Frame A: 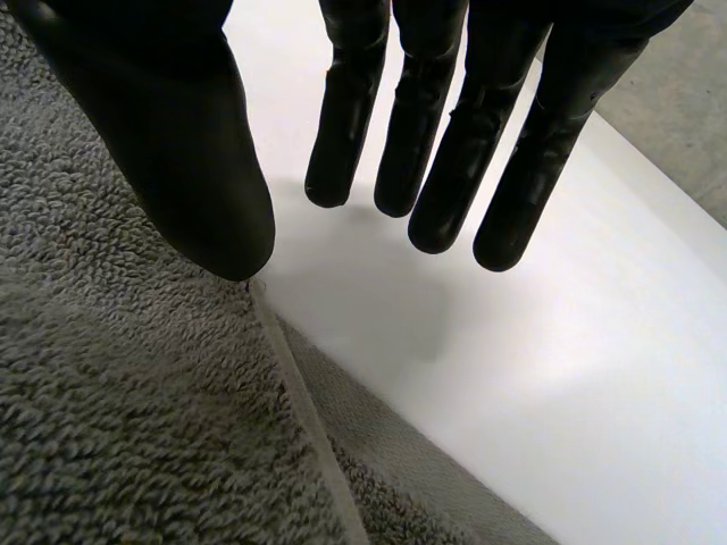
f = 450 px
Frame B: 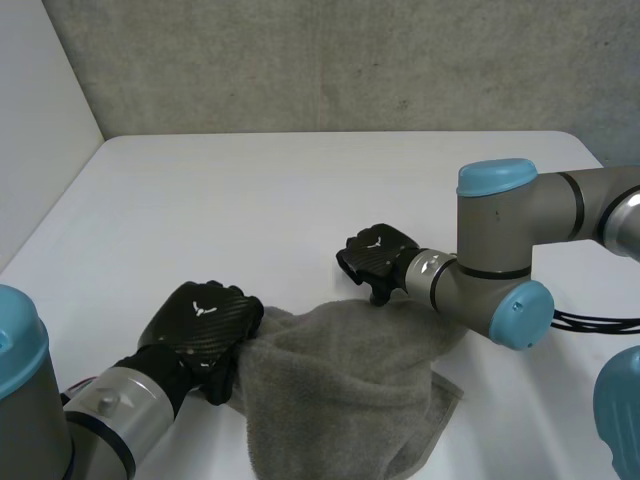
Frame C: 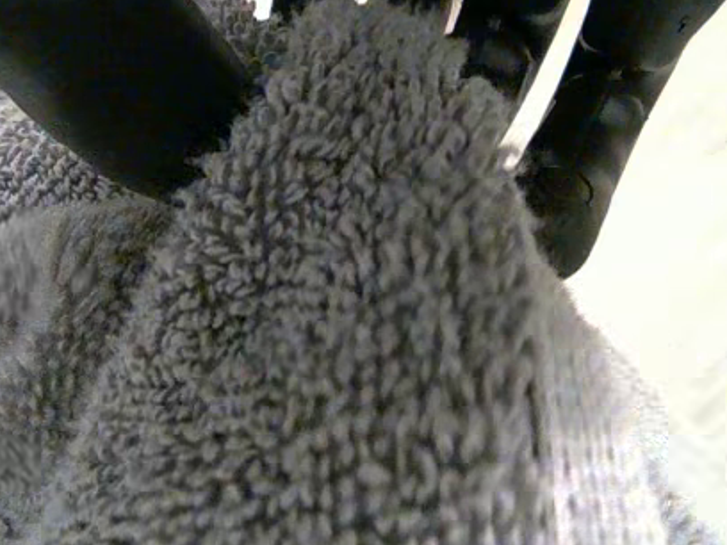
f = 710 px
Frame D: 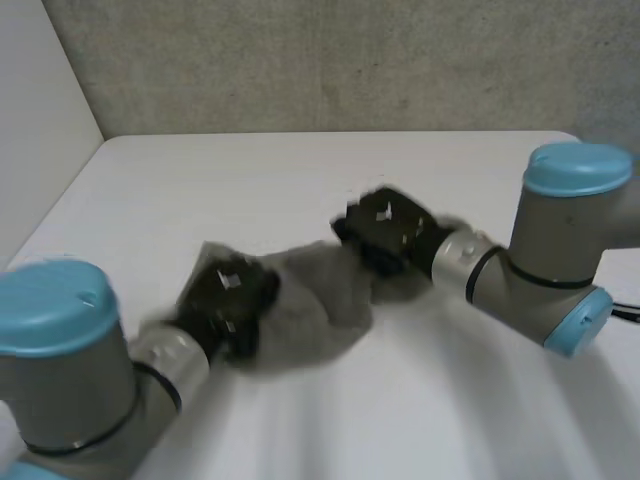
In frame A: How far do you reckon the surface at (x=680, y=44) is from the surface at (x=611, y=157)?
15.4 centimeters
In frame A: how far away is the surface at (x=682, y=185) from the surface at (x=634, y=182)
8.3 centimeters
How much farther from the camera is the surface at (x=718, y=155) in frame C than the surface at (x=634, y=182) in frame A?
13.7 centimeters
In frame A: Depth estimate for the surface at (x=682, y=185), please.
51.7 centimeters
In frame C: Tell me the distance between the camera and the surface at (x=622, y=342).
64.8 centimeters
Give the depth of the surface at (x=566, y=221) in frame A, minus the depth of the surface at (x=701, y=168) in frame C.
-24.8 centimeters
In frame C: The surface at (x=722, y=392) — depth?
58.1 centimeters
